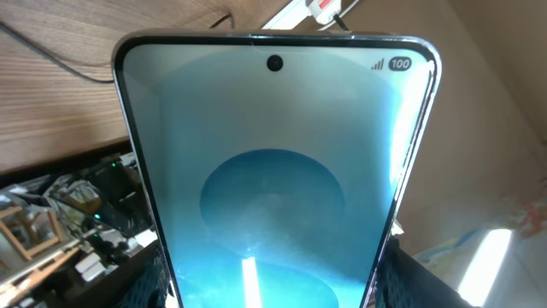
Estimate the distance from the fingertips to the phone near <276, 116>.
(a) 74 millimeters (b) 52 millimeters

b

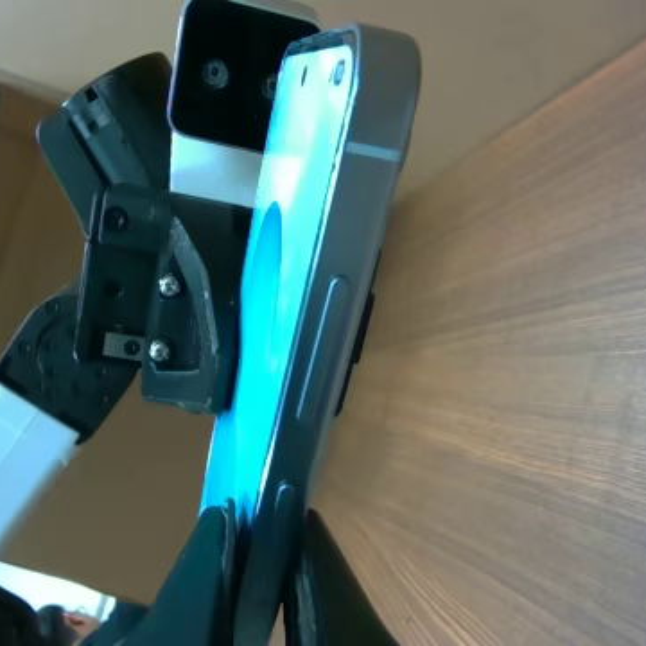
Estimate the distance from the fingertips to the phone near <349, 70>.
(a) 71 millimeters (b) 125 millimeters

a

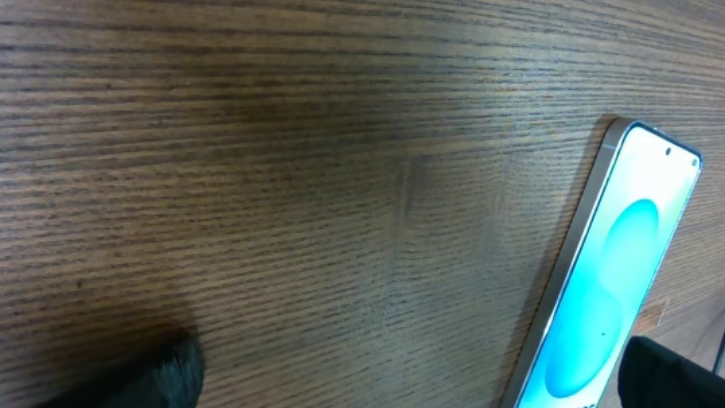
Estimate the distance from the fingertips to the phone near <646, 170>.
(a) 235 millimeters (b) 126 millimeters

b

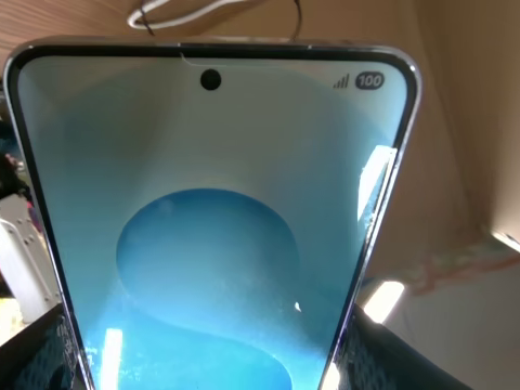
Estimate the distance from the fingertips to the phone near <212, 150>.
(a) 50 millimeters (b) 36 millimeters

a

